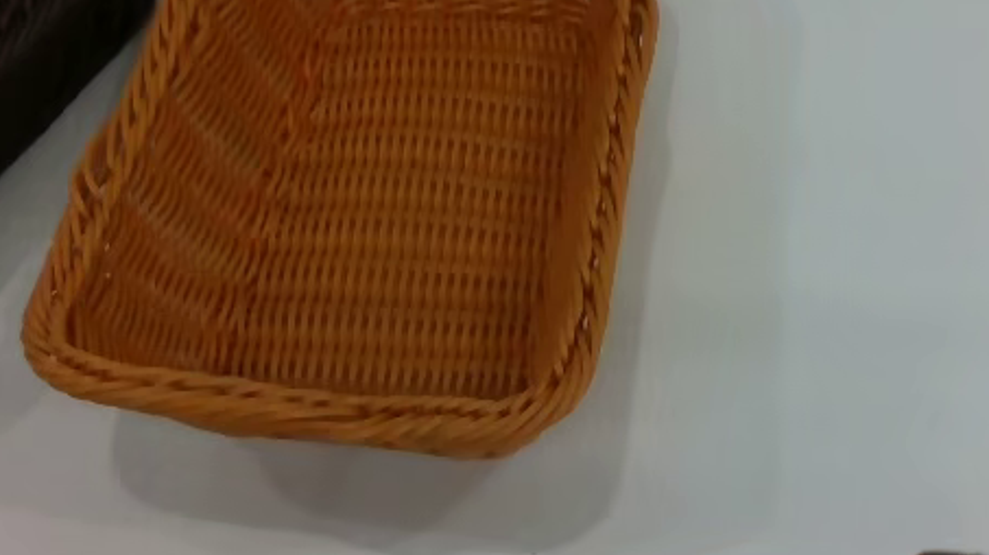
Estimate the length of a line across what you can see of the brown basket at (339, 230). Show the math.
True size ≈ 19.5 cm
Opposite edges: (141, 62), (624, 183)
Apparent size = sqrt((624 - 141)^2 + (183 - 62)^2) = 498 px
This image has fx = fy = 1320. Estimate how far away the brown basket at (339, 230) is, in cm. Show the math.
Depth = focal length * true size / apparent size = 1320 * 19.5 / 498 = 51.7 cm
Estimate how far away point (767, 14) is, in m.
0.642
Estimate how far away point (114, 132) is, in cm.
49.3
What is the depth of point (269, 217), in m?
0.561
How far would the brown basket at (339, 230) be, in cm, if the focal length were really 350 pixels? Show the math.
Depth = focal length * true size / apparent size = 350 * 19.5 / 498 = 13.7 cm
